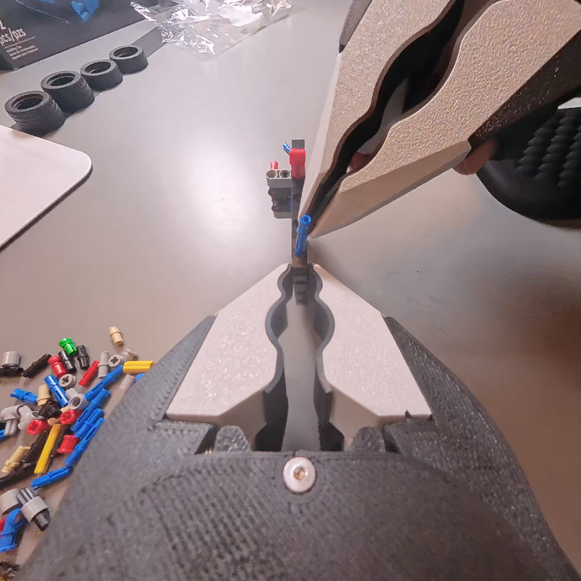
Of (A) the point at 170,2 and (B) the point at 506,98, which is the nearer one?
(B) the point at 506,98

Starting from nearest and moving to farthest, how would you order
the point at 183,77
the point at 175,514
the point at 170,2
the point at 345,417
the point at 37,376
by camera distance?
the point at 175,514
the point at 345,417
the point at 37,376
the point at 183,77
the point at 170,2

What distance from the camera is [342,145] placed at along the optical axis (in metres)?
0.101

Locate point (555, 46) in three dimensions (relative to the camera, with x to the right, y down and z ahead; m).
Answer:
(0.077, -0.071, 0.075)

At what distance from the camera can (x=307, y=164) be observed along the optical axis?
10.17 inches

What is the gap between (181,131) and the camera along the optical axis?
294 mm

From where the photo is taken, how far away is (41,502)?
13.9cm

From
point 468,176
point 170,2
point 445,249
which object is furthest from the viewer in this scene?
point 170,2

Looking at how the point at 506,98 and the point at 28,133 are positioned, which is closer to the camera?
the point at 506,98

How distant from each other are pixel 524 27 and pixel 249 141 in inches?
9.65

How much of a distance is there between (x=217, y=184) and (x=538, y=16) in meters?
0.226

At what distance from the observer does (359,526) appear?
4.3 centimetres

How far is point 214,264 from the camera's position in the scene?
210mm

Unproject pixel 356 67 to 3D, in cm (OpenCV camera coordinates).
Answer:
(2.4, -8.1, 9.6)

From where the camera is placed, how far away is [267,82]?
1.109ft

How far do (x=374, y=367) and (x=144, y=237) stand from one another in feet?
0.711

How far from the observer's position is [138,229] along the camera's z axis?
0.230 metres

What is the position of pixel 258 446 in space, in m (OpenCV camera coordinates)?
(-0.017, 0.086, 0.149)

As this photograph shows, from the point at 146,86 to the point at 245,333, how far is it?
405mm

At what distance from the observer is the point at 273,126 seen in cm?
29.4

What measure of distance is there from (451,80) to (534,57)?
2.2cm

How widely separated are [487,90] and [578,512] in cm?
19.7

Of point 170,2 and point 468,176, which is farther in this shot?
point 170,2
